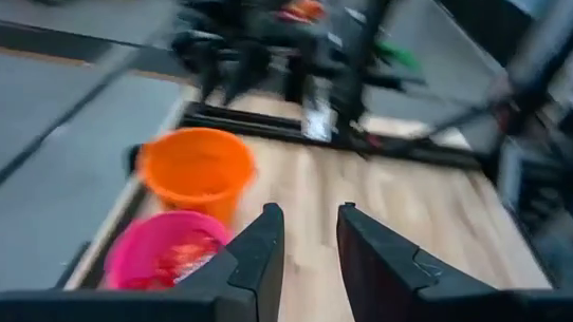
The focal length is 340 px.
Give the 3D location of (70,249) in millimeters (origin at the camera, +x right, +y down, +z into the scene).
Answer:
(-898, 368, 1392)

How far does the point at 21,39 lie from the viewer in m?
2.723

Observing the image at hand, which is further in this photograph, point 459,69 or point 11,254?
point 459,69

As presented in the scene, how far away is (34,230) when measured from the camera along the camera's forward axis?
1438 millimetres

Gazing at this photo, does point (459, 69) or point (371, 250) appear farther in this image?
point (459, 69)

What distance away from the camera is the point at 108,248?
0.506m

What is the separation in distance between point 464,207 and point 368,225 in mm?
728

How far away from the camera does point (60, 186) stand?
164.3 centimetres

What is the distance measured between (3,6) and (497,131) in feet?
13.701

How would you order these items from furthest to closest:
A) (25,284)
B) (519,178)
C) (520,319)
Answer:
(25,284)
(519,178)
(520,319)

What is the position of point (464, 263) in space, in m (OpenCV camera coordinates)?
(0.313, 0.181, 0.606)

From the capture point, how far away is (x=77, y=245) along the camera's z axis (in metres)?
1.415

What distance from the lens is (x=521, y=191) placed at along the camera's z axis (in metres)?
0.856

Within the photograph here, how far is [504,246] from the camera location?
65.4 cm

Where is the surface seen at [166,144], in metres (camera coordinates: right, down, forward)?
(-0.191, -0.027, 0.539)

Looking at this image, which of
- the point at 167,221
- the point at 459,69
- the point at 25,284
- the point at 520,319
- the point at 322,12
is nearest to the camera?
the point at 520,319

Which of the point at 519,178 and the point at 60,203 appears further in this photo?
the point at 60,203

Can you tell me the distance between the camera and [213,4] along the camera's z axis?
385mm

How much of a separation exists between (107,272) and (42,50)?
9.660 ft

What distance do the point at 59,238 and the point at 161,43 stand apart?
84.79 inches

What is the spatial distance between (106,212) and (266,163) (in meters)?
1.170

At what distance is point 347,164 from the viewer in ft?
2.541

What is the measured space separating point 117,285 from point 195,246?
4.46 inches
